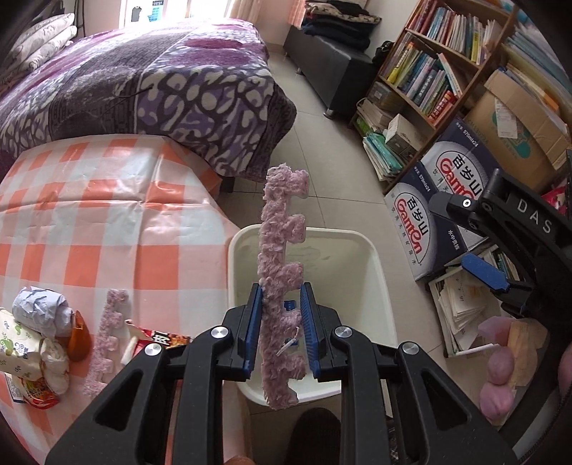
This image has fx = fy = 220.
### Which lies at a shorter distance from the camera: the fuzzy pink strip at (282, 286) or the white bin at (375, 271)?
It looks like the fuzzy pink strip is nearer.

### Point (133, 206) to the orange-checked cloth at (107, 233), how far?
Roughly 5.2 centimeters in a straight line.

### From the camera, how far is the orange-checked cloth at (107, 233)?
Roughly 21.6 centimeters from the viewpoint.

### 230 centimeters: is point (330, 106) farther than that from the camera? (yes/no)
No.

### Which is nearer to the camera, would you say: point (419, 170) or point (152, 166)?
Point (152, 166) is in front.

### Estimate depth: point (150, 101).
Depth: 30.5 centimeters.

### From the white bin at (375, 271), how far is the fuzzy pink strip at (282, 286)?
roughly 24.0 centimeters

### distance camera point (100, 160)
About 25.8 centimeters from the camera.

